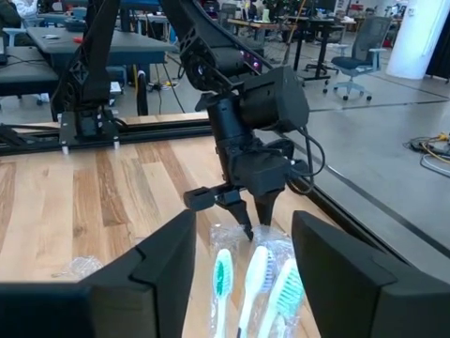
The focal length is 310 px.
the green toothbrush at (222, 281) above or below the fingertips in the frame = below
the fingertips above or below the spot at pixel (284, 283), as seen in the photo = above
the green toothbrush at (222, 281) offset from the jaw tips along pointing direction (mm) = 67
